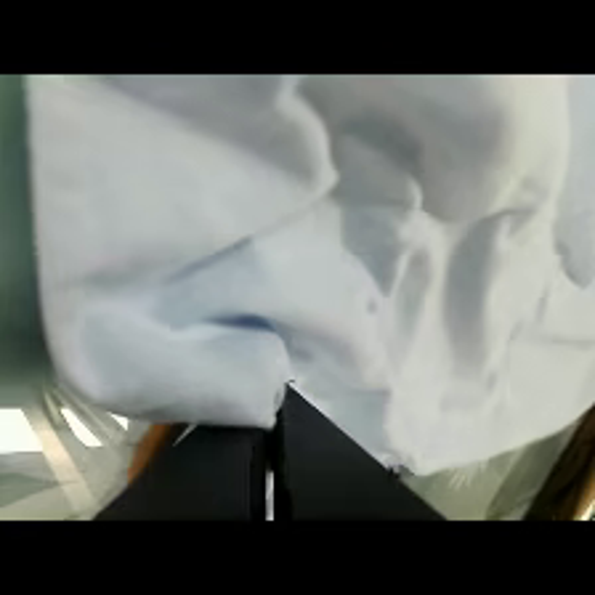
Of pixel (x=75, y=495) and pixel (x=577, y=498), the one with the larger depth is pixel (x=577, y=498).
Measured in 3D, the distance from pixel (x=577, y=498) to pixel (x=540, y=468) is 4 in.
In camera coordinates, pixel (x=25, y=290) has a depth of 5 in.
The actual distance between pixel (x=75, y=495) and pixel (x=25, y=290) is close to 3 in.
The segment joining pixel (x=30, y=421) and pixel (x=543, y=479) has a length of 27 in.
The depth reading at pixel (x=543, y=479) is 28 in.
